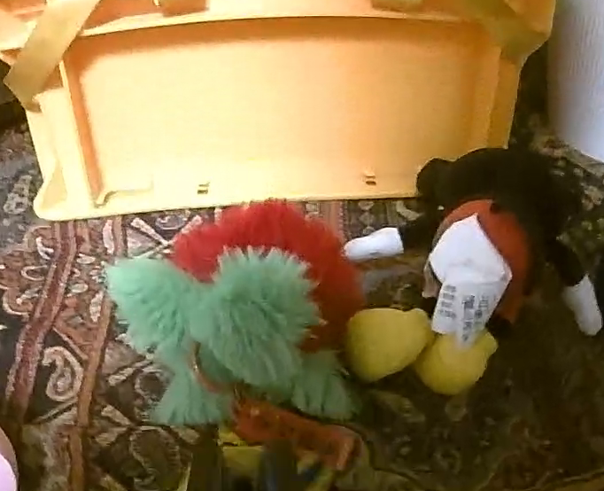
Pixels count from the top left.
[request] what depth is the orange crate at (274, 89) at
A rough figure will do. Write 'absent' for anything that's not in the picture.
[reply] approximately 28 cm
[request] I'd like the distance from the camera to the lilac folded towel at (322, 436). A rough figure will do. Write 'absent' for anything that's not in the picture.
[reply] absent
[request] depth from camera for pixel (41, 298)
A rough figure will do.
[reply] approximately 25 cm
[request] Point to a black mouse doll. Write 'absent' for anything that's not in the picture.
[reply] (491, 239)
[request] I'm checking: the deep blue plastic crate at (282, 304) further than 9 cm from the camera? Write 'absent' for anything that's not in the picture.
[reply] absent
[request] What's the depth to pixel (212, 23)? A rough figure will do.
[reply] approximately 25 cm
